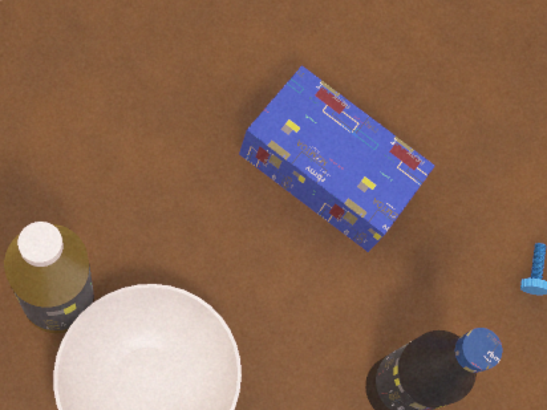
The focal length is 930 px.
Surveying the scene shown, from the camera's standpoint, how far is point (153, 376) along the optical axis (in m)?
0.845

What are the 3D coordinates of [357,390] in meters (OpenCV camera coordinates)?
(0.079, 0.175, 0.871)

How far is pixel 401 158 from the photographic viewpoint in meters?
0.879

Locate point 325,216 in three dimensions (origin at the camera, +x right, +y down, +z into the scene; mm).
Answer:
(52, 12, 911)

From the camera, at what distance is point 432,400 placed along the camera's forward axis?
73.5 centimetres

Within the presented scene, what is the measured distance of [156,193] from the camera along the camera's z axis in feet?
2.958

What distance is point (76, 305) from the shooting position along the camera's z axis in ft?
2.540

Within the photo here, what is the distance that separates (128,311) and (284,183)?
0.642ft

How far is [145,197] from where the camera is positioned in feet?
2.949

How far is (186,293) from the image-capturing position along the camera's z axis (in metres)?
0.819

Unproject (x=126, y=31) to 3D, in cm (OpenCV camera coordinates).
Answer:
(-14.8, -17.6, 94.9)

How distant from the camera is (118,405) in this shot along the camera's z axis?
83.3cm

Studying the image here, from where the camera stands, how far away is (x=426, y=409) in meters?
0.775
